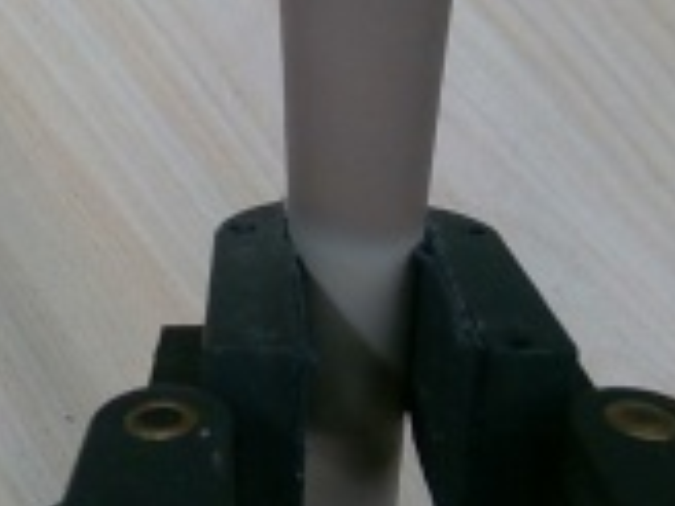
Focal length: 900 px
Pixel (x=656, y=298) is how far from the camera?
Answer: 217 mm
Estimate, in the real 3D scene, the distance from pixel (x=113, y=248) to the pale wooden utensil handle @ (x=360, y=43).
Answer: 141 mm
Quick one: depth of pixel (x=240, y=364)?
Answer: 75 mm
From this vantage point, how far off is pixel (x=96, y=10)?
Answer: 213 mm
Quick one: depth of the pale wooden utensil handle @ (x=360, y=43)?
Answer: 71 mm
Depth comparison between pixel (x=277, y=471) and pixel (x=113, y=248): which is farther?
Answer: pixel (x=113, y=248)
